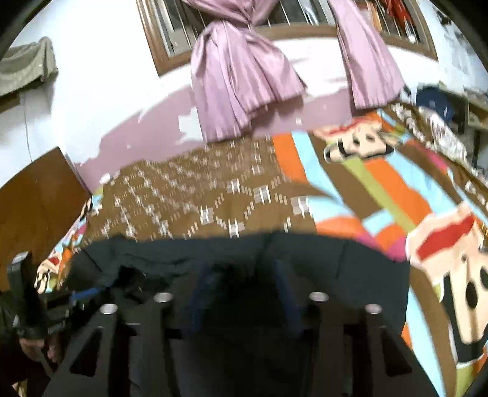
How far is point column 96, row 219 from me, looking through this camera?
About 563 mm from the camera.
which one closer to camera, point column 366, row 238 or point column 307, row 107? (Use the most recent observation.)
Point column 366, row 238 is closer.
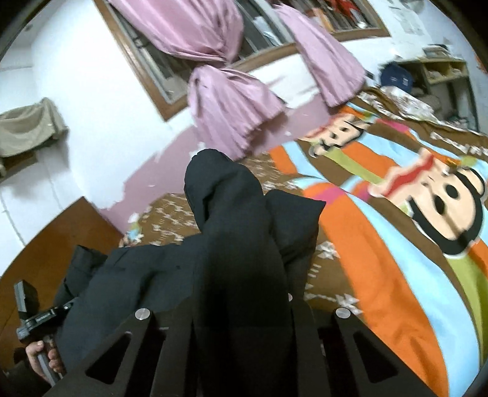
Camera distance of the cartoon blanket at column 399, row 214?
About 250 mm from the camera.
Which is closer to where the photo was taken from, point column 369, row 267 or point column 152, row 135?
Point column 369, row 267.
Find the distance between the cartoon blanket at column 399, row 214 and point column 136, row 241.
Looks like 1004 mm.
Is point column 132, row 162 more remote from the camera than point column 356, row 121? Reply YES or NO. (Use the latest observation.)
YES
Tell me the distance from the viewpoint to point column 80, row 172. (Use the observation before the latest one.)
Maybe 976 mm.
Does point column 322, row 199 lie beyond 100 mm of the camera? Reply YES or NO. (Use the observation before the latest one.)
YES
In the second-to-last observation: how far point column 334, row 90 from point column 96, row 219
Estimated: 1184 mm.
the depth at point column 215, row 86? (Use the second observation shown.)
Its depth is about 861 mm.
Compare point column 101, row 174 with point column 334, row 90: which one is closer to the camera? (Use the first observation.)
Should be point column 334, row 90.
